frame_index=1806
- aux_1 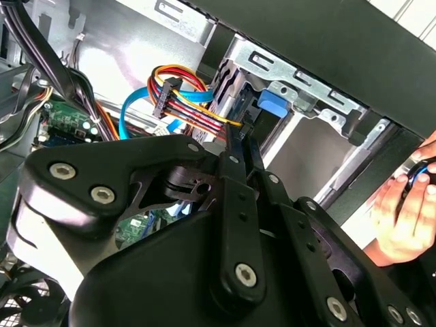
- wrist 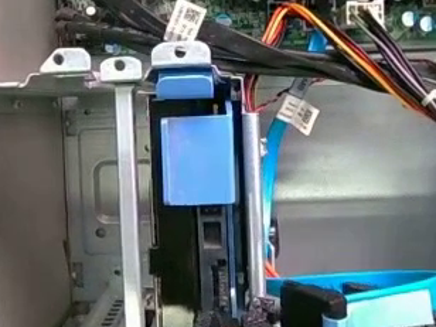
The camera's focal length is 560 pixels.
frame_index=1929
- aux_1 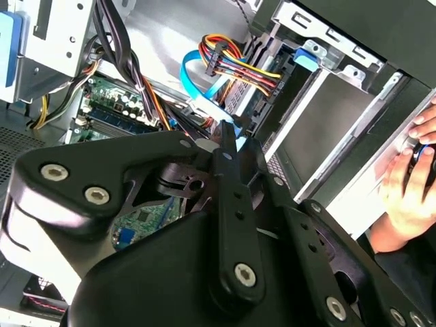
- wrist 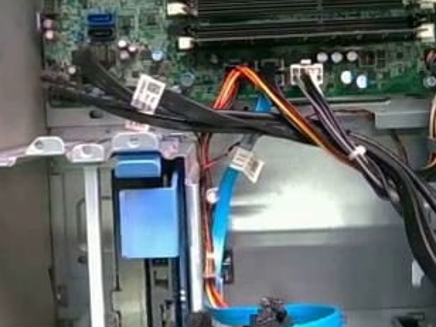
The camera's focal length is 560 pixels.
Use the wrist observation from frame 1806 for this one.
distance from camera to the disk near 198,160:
165 mm
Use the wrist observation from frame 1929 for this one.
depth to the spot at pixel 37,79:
333 mm
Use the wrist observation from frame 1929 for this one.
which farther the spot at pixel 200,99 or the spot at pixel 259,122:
the spot at pixel 200,99
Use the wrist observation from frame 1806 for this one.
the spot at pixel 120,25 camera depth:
254 mm
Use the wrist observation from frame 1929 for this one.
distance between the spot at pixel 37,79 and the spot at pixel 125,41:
58 mm
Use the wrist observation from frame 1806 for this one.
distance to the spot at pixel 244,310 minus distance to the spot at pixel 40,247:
-94 mm
